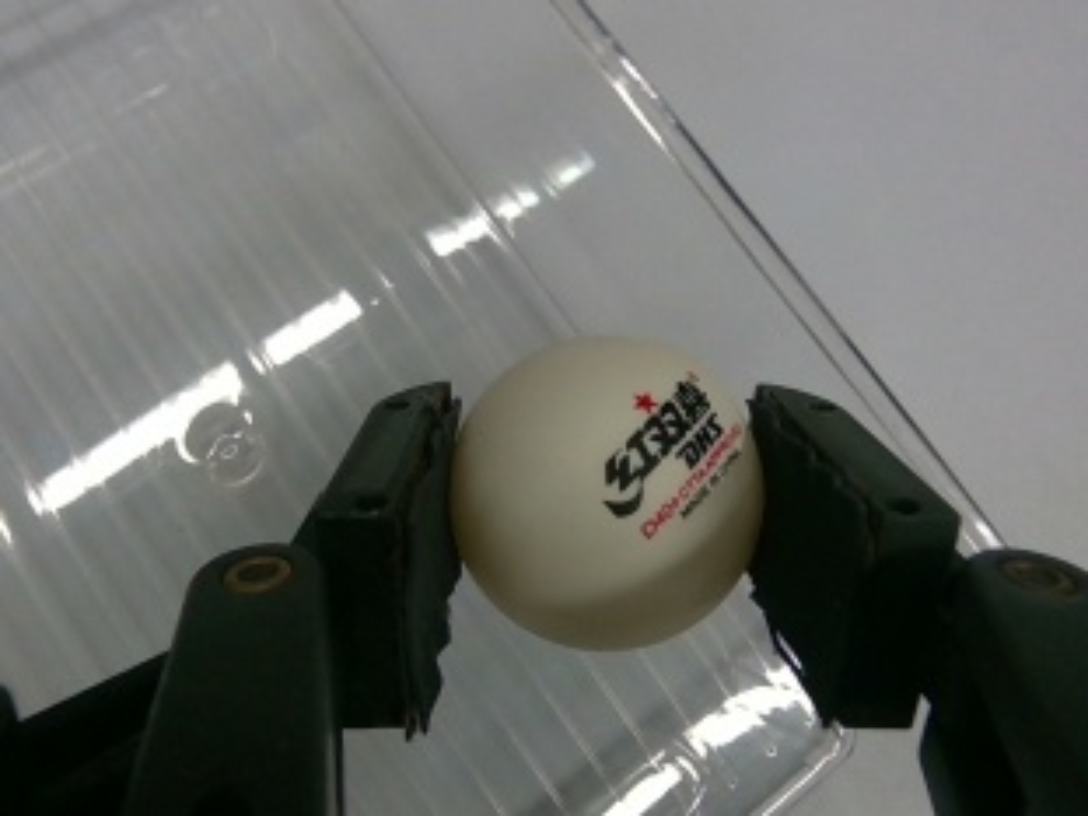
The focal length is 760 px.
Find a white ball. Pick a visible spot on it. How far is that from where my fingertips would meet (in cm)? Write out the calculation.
Where the fingertips would meet: at (596, 471), depth ≈ 11.4 cm
White ball: at (606, 481), depth ≈ 8.3 cm
Ahead = object depth - fingertip depth = 8.3 - 11.4 = -3.1 cm
Right of the fingertips ≈ -0.1 cm
Down from the fingertips ≈ -0.1 cm
Straight-line distance = sqrt(ahead^2 + right^2 + down^2) = sqrt((-3.1)^2 + (-0.1)^2 + (-0.1)^2) = 3.1 cm
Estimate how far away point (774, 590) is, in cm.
8.8
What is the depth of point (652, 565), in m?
0.083
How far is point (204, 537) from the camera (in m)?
0.158
